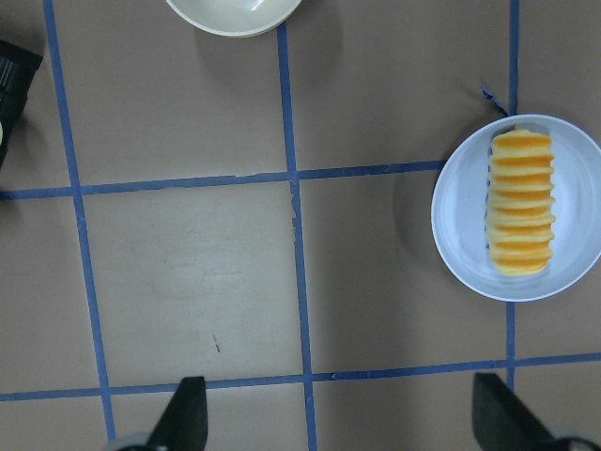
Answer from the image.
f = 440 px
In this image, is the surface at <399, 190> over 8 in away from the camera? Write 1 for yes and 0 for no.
1
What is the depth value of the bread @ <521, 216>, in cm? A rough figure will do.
~44 cm
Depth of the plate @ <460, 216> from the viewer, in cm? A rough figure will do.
~49 cm
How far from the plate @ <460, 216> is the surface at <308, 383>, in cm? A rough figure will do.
~26 cm
